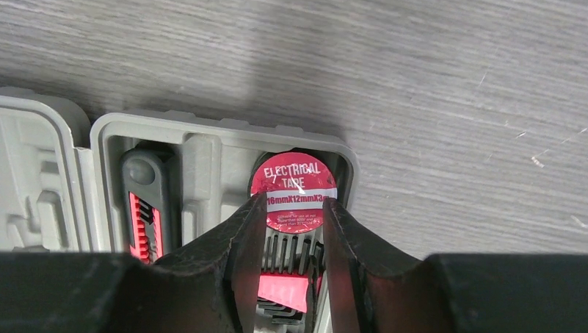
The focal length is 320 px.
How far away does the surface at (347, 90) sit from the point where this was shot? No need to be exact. Maybe 6in.
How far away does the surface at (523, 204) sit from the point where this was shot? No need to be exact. Maybe 7in.
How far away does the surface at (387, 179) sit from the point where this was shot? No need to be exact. Maybe 7in.
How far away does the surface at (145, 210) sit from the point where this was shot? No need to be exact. Maybe 6in.
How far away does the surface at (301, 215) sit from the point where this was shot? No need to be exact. Maybe 6in.
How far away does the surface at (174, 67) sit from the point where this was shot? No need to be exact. Maybe 6in.
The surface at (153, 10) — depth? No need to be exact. The camera is 6in from the surface at (153, 10).
